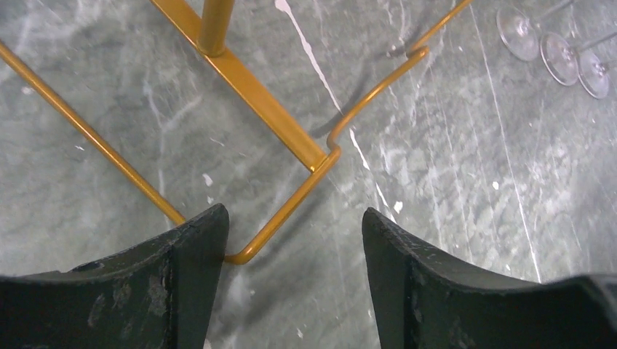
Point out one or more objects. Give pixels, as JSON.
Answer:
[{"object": "wine glass rack", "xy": [250, 83]}]

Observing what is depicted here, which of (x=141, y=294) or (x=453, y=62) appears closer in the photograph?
(x=141, y=294)

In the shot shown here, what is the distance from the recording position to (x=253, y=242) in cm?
16.9

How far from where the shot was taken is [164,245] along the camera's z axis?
9.5 cm

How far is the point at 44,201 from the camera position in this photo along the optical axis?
13.6 cm

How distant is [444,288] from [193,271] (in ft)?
0.256

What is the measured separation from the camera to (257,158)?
18.2 centimetres

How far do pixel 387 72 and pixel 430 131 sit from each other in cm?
5.8

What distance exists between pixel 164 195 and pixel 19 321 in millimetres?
116

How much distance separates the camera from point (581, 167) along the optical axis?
336mm

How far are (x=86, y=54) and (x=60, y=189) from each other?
69 millimetres

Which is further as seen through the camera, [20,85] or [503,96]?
[503,96]

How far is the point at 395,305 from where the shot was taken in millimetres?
94

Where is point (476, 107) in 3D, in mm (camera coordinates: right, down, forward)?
(152, -62, 281)

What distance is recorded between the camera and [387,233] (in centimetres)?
10.8

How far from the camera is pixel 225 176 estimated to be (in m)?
0.172

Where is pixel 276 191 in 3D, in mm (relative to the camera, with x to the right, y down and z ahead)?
(-18, 9, 183)

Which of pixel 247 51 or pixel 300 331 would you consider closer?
pixel 300 331
